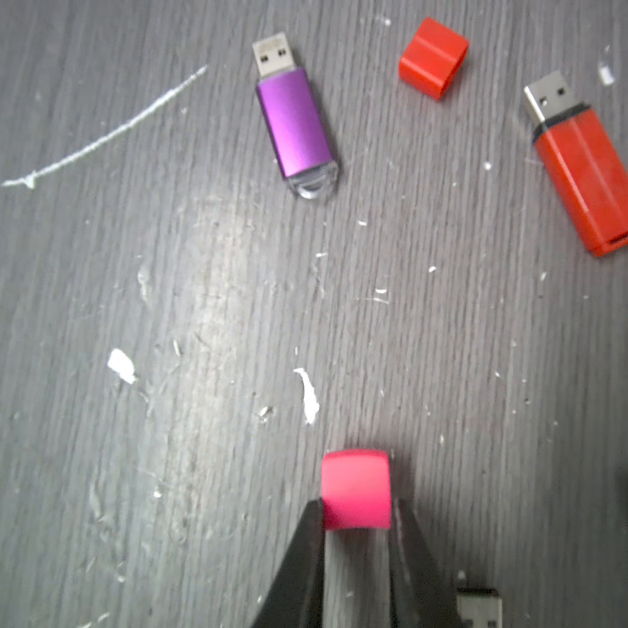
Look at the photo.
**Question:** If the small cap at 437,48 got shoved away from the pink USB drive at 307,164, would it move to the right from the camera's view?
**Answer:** Yes

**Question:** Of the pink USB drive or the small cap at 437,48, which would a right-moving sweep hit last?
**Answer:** The small cap

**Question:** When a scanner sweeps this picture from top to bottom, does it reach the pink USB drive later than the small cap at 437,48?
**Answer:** Yes

